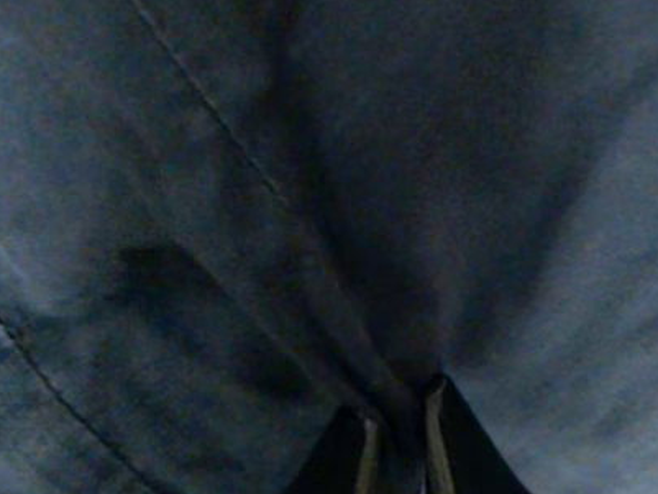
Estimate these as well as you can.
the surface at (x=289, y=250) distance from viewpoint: 93 mm.
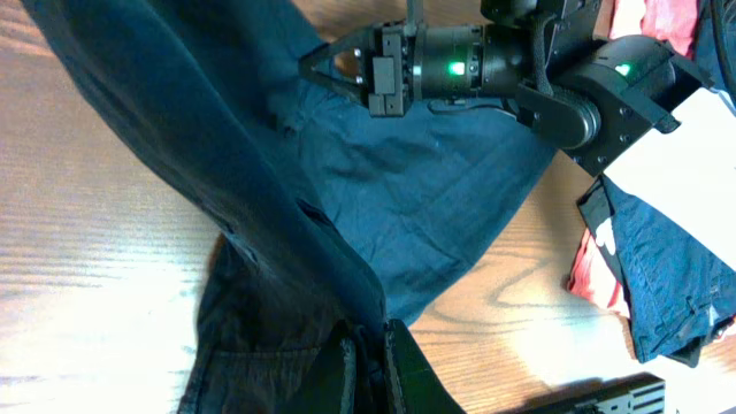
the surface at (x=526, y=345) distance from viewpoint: 502 mm.
